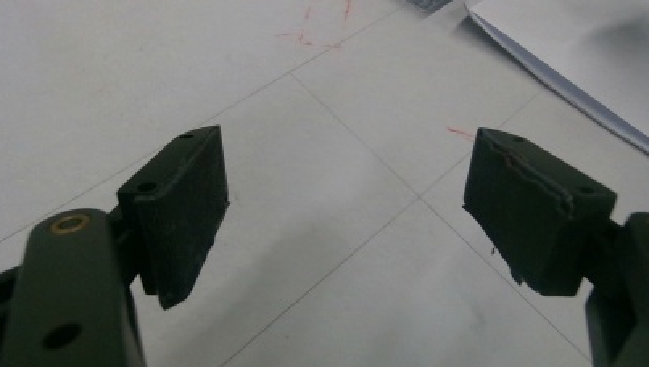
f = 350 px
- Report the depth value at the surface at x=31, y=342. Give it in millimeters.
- 49 millimeters
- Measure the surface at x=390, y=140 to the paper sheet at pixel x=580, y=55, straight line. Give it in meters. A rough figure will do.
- 0.12 meters
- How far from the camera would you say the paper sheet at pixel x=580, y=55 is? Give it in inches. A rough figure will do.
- 7 inches
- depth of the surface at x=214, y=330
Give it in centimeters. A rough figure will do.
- 12 centimeters
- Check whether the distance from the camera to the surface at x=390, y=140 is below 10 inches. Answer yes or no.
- yes
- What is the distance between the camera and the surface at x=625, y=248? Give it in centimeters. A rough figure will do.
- 7 centimeters
